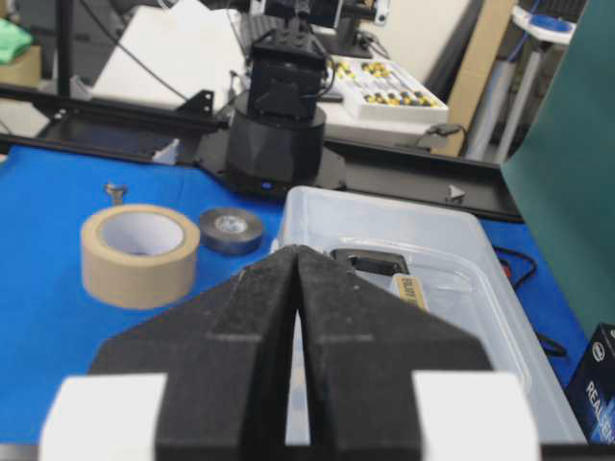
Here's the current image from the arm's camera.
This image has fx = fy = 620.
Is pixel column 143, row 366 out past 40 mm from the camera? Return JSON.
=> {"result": true}
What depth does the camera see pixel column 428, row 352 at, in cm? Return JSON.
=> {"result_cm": 8.3}
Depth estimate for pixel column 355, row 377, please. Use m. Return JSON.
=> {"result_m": 0.079}
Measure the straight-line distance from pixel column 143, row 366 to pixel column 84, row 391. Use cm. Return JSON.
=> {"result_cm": 0.9}
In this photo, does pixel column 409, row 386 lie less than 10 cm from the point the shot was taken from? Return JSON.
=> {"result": true}
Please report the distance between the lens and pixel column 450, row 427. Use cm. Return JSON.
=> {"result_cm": 7.0}
